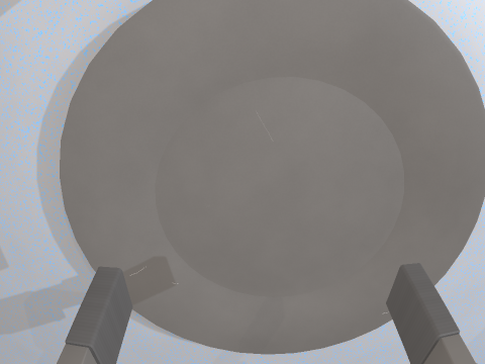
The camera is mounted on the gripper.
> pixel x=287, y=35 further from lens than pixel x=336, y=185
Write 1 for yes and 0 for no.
0
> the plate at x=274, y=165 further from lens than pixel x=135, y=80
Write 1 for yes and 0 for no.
1
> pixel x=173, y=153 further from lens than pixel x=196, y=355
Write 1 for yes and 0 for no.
0
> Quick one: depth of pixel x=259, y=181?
Approx. 18.2 cm.
